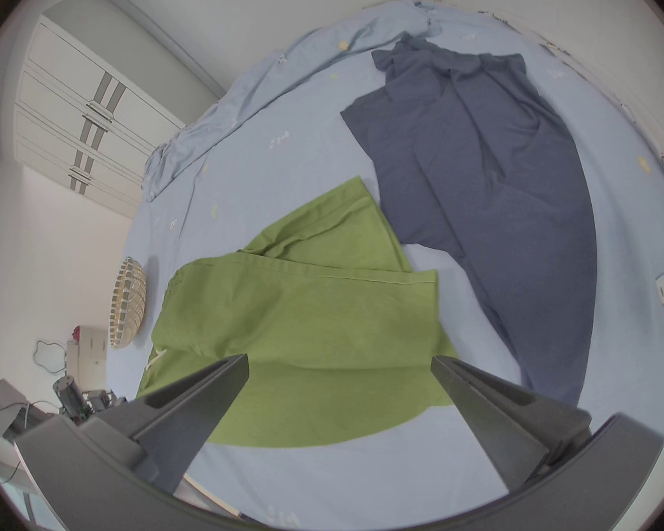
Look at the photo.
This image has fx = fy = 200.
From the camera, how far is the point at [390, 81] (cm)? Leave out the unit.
26
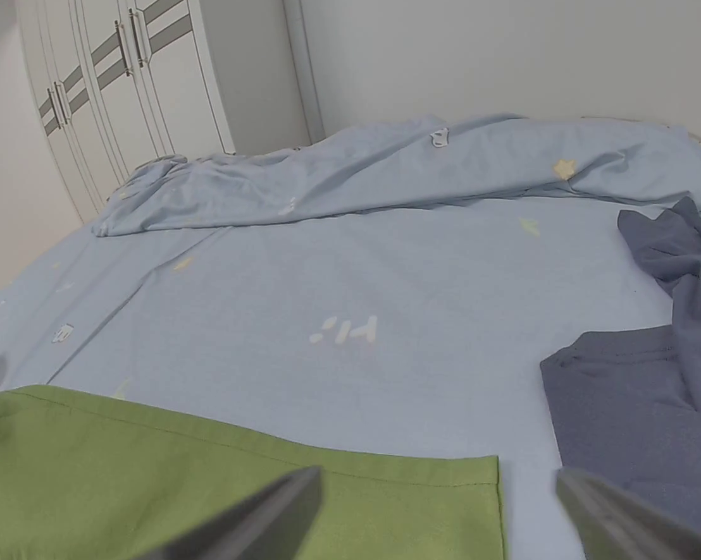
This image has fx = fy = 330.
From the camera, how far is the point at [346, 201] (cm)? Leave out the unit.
45
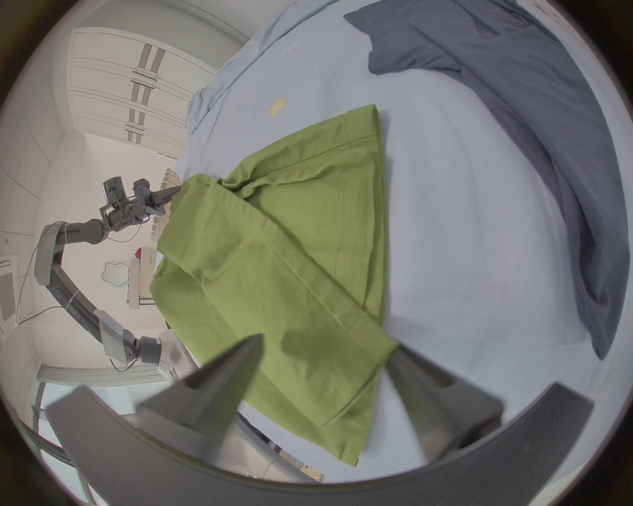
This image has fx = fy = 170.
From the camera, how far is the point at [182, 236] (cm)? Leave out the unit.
22
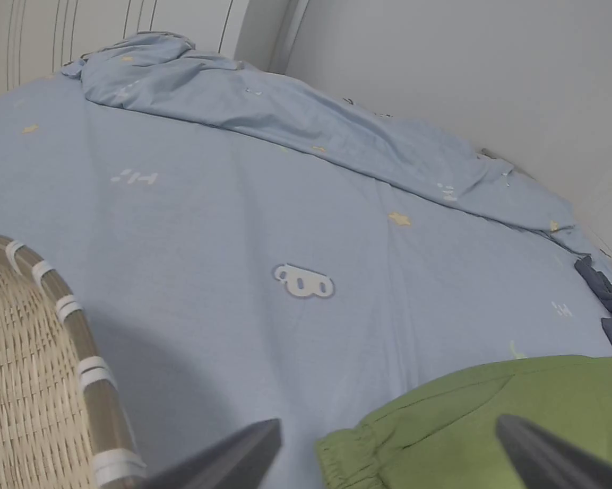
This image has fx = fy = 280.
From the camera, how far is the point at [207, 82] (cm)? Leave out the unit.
50
